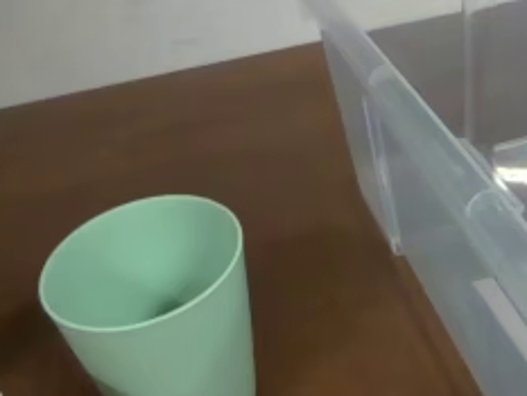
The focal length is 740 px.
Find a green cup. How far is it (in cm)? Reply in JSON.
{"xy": [141, 286], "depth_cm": 31.9}
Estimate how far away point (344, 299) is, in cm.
35.6
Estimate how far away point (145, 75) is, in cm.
64.0
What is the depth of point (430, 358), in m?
0.315
